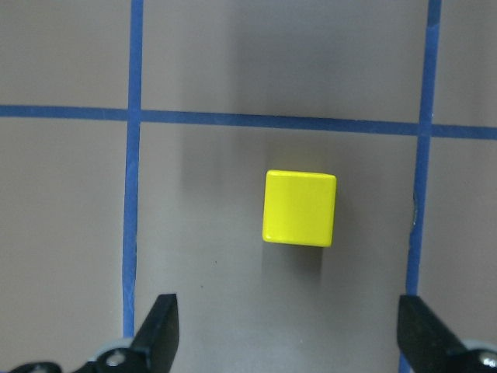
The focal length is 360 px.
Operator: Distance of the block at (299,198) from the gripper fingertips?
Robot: About 4.0 in.
